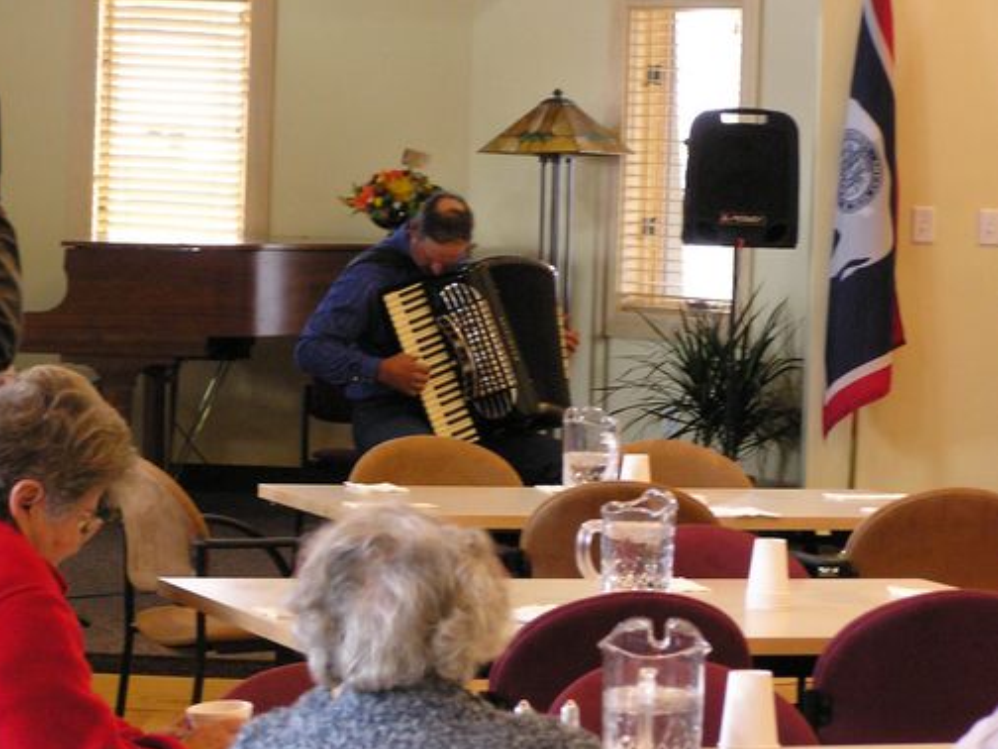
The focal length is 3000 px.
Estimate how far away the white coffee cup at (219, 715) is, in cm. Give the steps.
Edges: (185, 714), (253, 710)
Actual size ~ 8.7 cm
Apparent size = sqrt((253 - 185)**2 + (714 - 710)**2) = 68 px
Depth = focal length * actual size / apparent size = 3000 * 8.7 / 68 = 383.8 cm
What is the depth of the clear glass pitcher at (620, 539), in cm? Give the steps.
Edges: (651, 488), (650, 591)
Actual size ~ 19.3 cm
Apparent size = sqrt((651 - 650)**2 + (591 - 488)**2) = 103 px
Depth = focal length * actual size / apparent size = 3000 * 19.3 / 103 = 562.1 cm
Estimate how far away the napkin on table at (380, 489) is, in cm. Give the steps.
Edges: (345, 489), (409, 489)
Actual size ~ 16.7 cm
Apparent size = 409 - 345 = 64 px
Depth = focal length * actual size / apparent size = 3000 * 16.7 / 64 = 782.8 cm
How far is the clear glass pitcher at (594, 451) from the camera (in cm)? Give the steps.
Edges: (590, 406), (590, 483)
Actual size ~ 19.8 cm
Apparent size = 483 - 406 = 77 px
Depth = focal length * actual size / apparent size = 3000 * 19.8 / 77 = 771.4 cm
